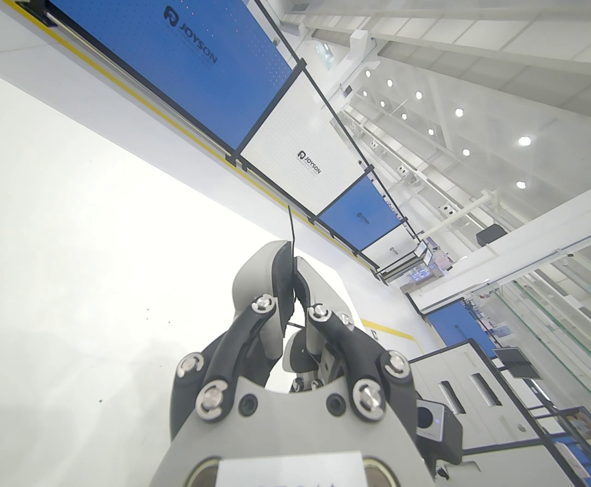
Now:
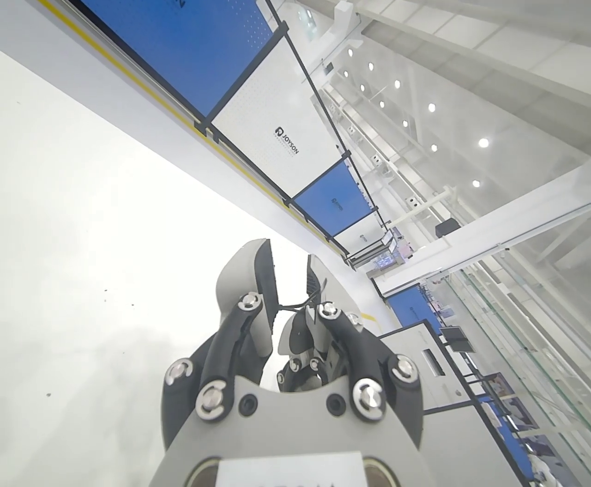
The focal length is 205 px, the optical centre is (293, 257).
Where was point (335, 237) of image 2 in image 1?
[363, 251]
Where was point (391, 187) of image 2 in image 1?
[421, 197]
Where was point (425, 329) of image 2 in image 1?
[471, 350]
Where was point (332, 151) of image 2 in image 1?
[354, 167]
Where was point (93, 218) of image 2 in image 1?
[139, 247]
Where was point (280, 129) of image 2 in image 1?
[302, 152]
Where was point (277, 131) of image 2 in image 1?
[299, 155]
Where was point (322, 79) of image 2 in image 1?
[342, 101]
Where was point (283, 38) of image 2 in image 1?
[302, 72]
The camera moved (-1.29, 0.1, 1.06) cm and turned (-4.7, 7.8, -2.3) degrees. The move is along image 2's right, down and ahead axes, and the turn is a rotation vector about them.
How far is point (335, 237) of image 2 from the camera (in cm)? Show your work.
Match in image 1: (363, 251)
Lens distortion: small
With the camera's turn undone = (363, 251) rotated by (4.7, -7.8, 2.3) degrees = (334, 237)
Disparity in x = 334 - 335 = -1 px, too small to triangulate
Depth by eye ≈ 358.7 cm
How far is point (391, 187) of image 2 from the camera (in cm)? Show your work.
Match in image 1: (421, 197)
Lens distortion: small
With the camera's turn undone = (421, 197) rotated by (4.7, -7.8, 2.3) degrees = (390, 188)
Disparity in x = 390 - 391 = -1 px, too small to triangulate
Depth by eye ≈ 588.0 cm
